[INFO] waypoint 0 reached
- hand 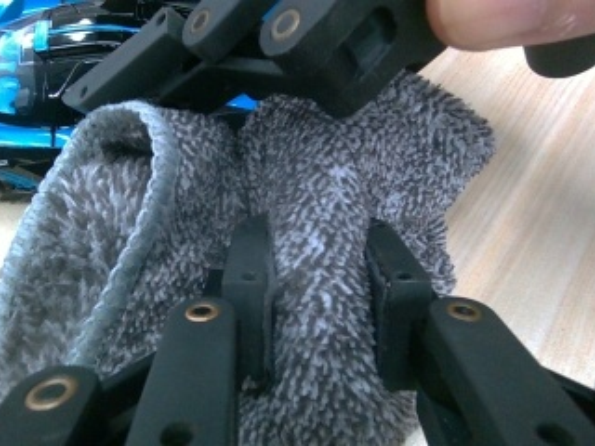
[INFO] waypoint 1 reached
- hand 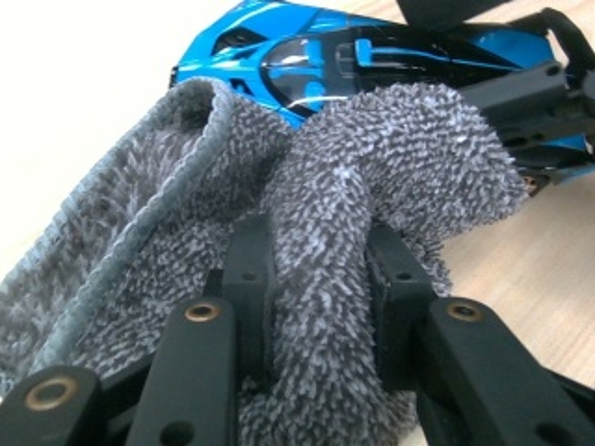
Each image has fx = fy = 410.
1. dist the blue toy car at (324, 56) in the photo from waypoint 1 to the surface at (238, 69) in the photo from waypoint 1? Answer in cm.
I'd say 2.9 centimetres.
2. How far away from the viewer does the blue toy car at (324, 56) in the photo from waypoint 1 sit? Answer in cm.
I'd estimate 13.8 centimetres.
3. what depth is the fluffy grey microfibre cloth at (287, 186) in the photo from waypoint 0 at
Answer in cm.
Around 8.1 centimetres.
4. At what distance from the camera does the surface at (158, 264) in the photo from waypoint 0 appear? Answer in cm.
Depth: 7.6 centimetres.
